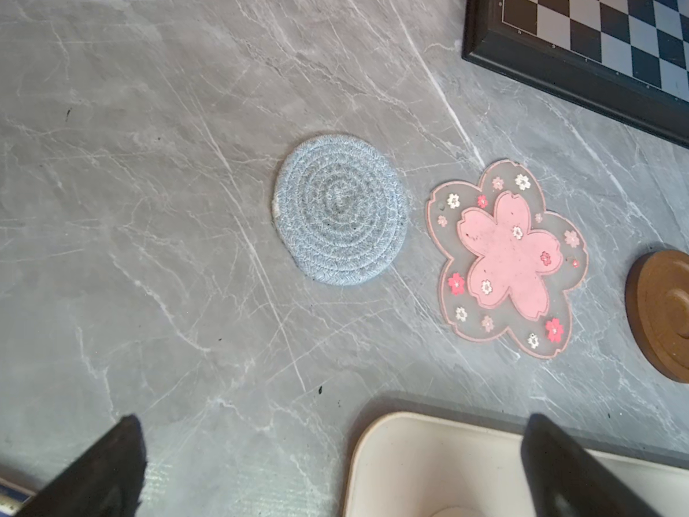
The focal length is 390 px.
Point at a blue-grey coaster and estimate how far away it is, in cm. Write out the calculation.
Position in the image: (339, 202)
Opposite edges: (303, 142), (378, 274)
Apparent size = √((378 − 303)² + (274 − 142)²) = 152 px
Actual size ≈ 10.7 cm
Distance from the camera = focal length × actual size ÷ apparent size = 390 × 10.7 ÷ 152 = 27.5 cm
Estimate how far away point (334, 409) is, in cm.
25.6
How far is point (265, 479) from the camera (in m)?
0.236
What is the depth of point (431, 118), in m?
0.340
